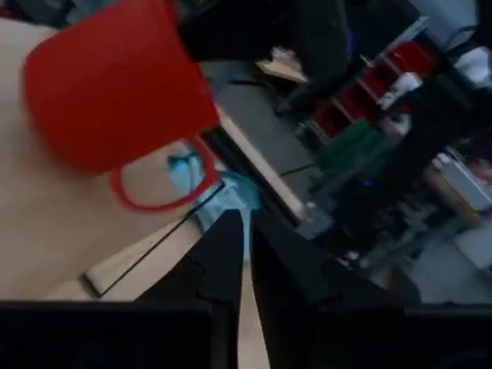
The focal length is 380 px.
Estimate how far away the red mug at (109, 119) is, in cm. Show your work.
Physical size: about 9.3 cm
Edge pixels: (46, 146), (204, 79)
Size in the image = sqrt((204 - 46)^2 + (146 - 79)^2) = 172 px
Depth = focal length * physical size / size in the image = 380 * 9.3 / 172 = 20.5 cm
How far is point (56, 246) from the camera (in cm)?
19.3
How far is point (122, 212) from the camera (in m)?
0.24
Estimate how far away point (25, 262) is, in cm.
17.7
